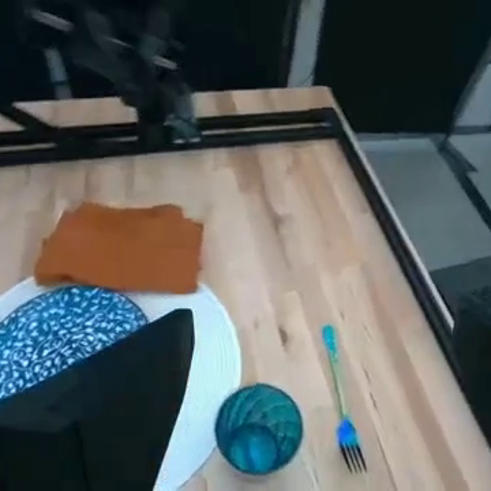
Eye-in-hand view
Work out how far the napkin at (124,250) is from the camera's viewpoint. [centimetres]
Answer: Around 69 centimetres
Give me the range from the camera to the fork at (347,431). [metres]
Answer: Around 0.55 metres
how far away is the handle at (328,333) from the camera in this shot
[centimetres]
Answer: Around 64 centimetres
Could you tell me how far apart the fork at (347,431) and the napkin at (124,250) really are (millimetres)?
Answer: Around 422 millimetres
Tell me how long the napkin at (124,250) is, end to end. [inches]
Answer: Around 9 inches
